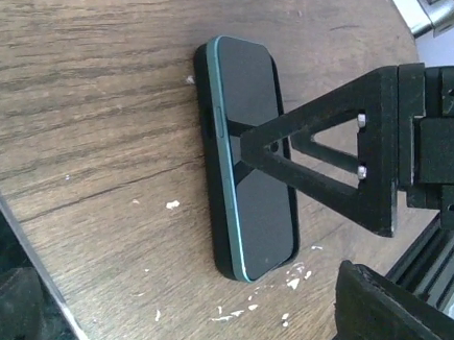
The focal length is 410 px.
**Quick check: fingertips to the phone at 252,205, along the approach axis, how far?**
13.8 cm.

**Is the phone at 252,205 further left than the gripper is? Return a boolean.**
False

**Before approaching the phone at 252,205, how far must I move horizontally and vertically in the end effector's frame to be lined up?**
Right 4.0 cm; down 6.9 cm.

